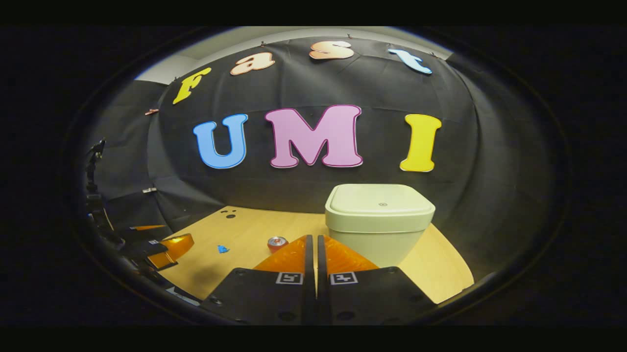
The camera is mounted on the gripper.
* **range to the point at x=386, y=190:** 0.33 metres
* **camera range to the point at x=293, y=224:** 0.69 metres
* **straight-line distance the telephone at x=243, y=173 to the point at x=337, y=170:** not in this picture
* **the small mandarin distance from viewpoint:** not visible
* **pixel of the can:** x=277, y=243
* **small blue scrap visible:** yes
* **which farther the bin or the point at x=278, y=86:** the point at x=278, y=86
